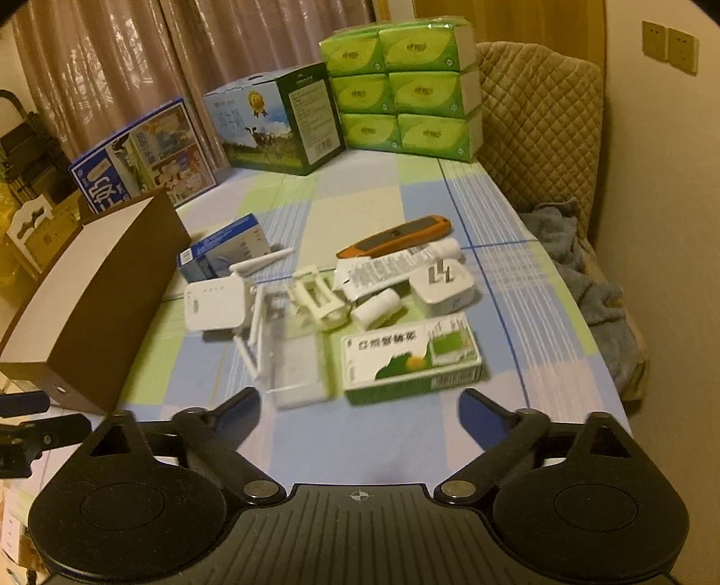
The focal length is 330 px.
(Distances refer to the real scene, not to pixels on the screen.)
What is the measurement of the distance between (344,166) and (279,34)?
3.500 ft

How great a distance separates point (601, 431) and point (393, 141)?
0.618 m

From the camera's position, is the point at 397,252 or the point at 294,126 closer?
the point at 397,252

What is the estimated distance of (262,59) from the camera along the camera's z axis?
3.789 ft

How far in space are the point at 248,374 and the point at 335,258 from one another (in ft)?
0.601

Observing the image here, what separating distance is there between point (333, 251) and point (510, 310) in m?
0.235

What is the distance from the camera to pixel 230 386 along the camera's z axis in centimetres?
32.9

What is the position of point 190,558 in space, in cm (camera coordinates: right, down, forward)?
(-2.6, 3.8, 3.6)

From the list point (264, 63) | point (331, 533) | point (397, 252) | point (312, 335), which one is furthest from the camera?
point (264, 63)

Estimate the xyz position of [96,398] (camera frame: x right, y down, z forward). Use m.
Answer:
(-0.310, 0.103, 0.299)

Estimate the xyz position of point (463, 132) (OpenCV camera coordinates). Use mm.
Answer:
(172, -296, 487)

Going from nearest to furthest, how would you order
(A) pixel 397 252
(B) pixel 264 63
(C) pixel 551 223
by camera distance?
(A) pixel 397 252 → (C) pixel 551 223 → (B) pixel 264 63

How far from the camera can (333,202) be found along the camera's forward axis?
1.714ft

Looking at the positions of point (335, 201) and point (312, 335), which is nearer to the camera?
point (312, 335)

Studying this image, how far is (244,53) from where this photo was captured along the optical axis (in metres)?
1.140

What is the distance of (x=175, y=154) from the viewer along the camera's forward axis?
1.883ft

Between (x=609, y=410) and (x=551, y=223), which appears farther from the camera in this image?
(x=551, y=223)

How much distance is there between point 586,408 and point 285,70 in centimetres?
68.8

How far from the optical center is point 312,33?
1.053 metres

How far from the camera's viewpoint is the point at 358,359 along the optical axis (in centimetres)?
28.7

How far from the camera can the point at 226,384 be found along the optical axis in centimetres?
33.1

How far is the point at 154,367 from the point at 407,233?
0.360 meters

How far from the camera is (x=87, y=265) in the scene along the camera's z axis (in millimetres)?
504
